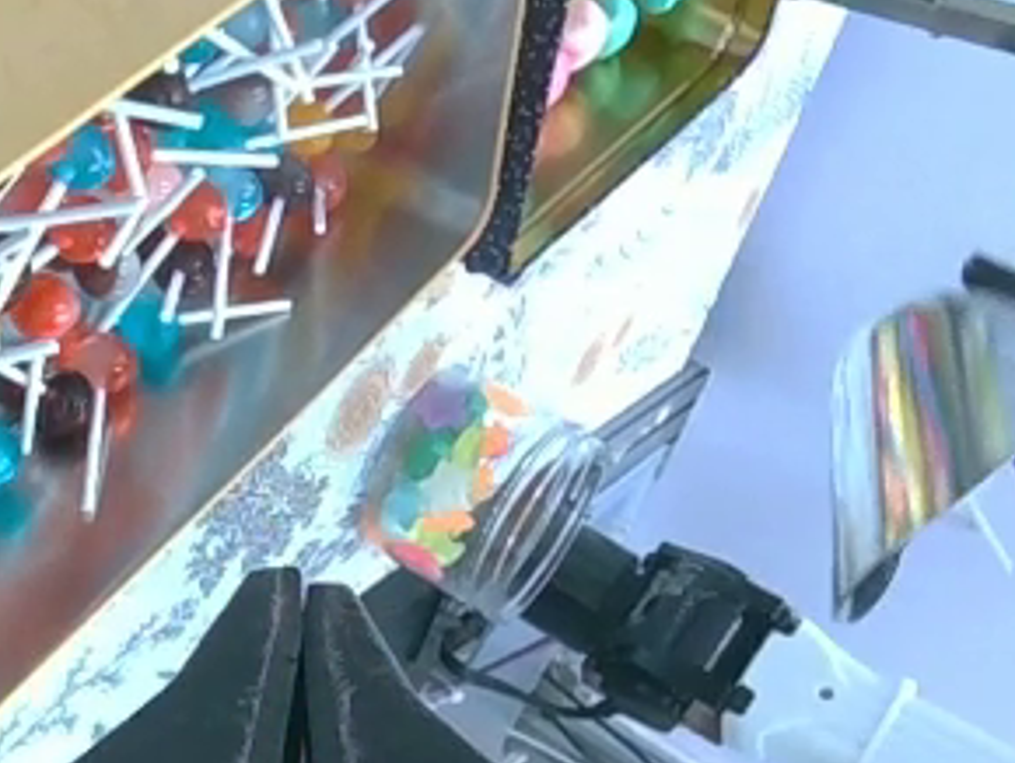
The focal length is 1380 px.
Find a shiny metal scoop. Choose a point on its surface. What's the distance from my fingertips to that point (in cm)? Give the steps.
Where the fingertips would meet: pixel (299, 606), depth ≈ 14.9 cm
Shiny metal scoop: pixel (943, 390), depth ≈ 36.8 cm
Forward = object depth - fingertip depth = 36.8 - 14.9 = 21.9 cm
Right of the fingertips ≈ 17.1 cm
Down from the fingertips ≈ -3.1 cm
Distance = √(forward² + right² + down²) = √(21.9² + 17.1² + (-3.1)²) = 28.0 cm
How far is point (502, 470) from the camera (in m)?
0.513
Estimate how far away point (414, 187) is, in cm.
34.7
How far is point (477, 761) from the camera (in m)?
0.093
